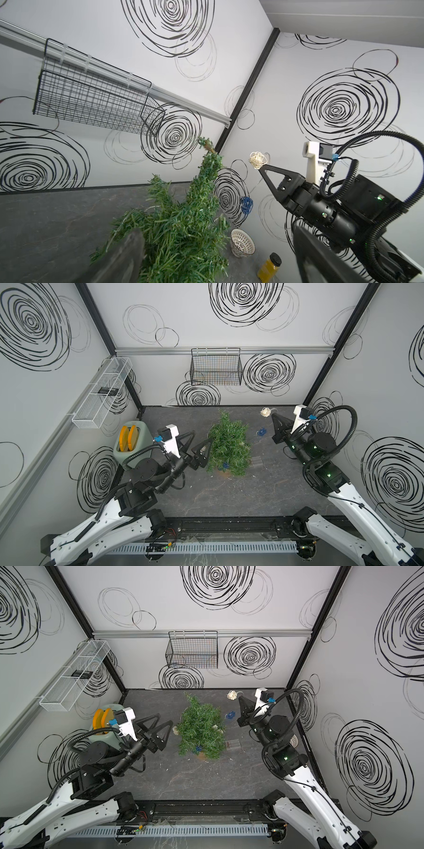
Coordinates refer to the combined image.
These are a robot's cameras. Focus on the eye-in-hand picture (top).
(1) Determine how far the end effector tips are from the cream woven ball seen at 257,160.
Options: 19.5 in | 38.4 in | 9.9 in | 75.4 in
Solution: 9.9 in
